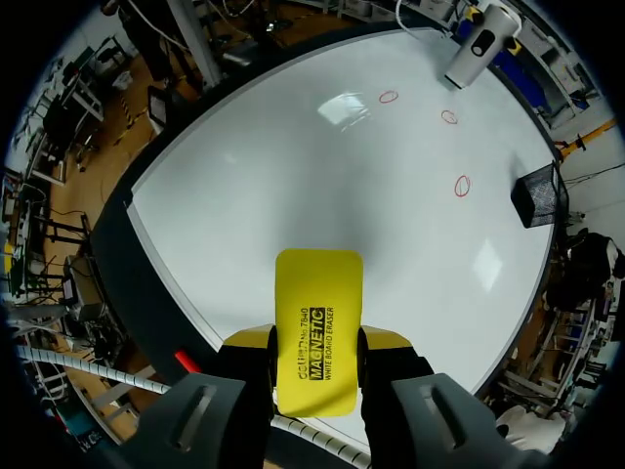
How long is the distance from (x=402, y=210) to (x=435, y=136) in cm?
13.2

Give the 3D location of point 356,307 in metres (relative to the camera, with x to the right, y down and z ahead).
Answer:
(0.020, 0.034, 0.097)

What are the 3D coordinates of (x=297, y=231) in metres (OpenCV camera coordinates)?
(-0.020, -0.008, 0.203)

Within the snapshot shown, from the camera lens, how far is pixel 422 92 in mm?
236

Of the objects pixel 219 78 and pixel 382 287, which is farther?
pixel 219 78

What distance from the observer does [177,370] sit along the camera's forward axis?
182mm

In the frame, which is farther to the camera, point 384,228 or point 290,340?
point 384,228

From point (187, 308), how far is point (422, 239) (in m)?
0.28

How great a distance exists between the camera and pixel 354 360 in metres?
0.09

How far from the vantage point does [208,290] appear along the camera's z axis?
0.633ft

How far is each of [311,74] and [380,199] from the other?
21.1 centimetres

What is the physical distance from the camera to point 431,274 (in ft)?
0.67

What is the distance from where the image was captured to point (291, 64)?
0.758 ft

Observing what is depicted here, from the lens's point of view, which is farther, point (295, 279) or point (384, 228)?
point (384, 228)

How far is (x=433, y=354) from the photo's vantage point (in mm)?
194

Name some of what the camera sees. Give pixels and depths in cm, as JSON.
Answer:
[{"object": "yellow eraser", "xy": [317, 327], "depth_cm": 9.4}]

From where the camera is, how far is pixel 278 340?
9.2 cm

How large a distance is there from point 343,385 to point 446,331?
0.608 feet
